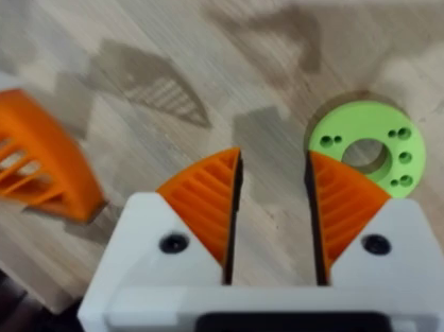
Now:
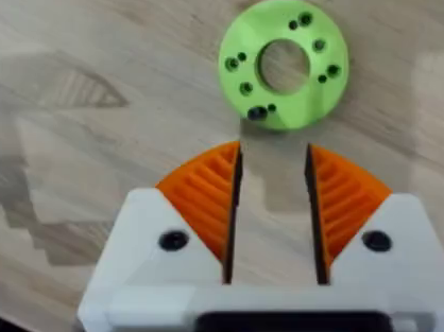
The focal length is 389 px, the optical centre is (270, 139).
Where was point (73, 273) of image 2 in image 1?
[85, 246]
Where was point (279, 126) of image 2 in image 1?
hidden
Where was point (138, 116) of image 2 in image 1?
[215, 141]
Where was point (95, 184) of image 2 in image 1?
[145, 180]
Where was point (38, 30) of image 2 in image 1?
[157, 32]
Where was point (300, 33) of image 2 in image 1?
[391, 141]
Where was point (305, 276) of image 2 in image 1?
hidden
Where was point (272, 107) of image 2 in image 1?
hidden
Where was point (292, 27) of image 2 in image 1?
[386, 132]
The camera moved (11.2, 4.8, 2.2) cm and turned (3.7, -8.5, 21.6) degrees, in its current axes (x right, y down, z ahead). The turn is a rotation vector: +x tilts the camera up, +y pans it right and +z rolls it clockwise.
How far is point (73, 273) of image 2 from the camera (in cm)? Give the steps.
Same point in image 1: (85, 246)
Lens distortion: small
Corrected for the turn = (85, 246) rotated by (-3.7, 8.5, -21.6) degrees = (201, 316)
Shift in x = 201 − 73 = 128 px
Pixels from centre = 201 − 270 = -69 px
Depth = (focal length × move right − pixels from centre × move ahead) ÷ shift = (389 × 11.2 − (-69) × 2.2) ÷ 128 = (4356.8 − (-151.8)) ÷ 128 = 4508.6 ÷ 128 = 35.2 cm
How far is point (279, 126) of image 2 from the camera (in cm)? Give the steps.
Same point in image 1: hidden, so can't triangulate
Depth ≈ 28.0 cm
